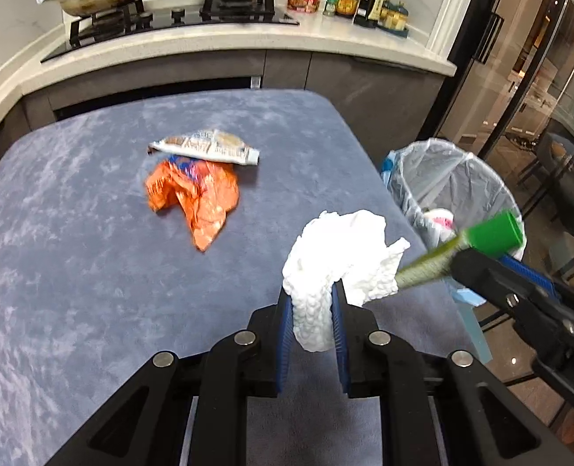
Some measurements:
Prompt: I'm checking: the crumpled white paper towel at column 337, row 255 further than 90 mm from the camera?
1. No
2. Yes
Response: 2.

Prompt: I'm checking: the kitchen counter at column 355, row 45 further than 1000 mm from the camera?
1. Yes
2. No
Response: 2.

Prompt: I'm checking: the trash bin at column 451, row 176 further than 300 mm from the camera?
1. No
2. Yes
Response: 2.

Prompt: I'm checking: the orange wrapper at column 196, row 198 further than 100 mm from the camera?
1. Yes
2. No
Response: 1.

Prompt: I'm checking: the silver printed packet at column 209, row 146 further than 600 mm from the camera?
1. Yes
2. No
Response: 2.

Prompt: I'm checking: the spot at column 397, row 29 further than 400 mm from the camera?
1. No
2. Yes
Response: 2.

